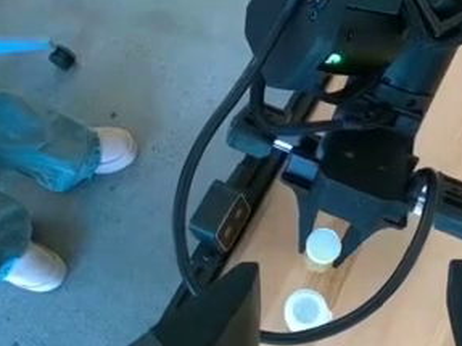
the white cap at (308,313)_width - 3 cm
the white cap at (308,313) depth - 38 cm
